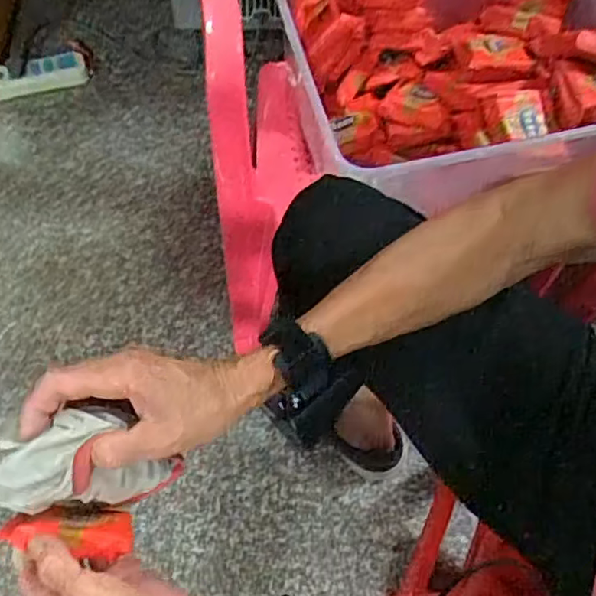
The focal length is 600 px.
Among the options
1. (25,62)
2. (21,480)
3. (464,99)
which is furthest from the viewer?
(25,62)

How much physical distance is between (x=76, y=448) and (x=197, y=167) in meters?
0.83

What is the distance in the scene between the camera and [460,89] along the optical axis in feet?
2.06

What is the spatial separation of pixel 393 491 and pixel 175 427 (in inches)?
22.16

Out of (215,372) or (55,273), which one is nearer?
(215,372)

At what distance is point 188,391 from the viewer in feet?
1.24

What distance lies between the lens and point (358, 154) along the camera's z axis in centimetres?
70.6

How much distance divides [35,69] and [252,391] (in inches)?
40.83

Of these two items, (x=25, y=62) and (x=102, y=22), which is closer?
(x=25, y=62)

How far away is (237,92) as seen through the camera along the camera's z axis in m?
0.59

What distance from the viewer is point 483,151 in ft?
1.75

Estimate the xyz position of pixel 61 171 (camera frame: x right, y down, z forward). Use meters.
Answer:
(-0.432, -0.226, 1.113)

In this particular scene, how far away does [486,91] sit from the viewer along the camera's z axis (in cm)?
60.7

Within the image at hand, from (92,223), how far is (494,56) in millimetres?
700

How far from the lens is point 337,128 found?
71.5cm

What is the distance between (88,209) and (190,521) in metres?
0.57

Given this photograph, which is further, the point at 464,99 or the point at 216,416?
the point at 464,99

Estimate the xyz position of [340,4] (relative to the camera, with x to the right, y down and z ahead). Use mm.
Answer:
(42, -299, 666)

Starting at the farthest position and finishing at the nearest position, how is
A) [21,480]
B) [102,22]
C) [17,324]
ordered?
[102,22] → [17,324] → [21,480]

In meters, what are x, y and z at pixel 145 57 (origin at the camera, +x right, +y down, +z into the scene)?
(-0.310, -0.478, 1.266)

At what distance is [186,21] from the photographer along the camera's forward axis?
1262 millimetres

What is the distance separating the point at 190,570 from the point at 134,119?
0.84 metres

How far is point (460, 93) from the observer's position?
62.6 centimetres
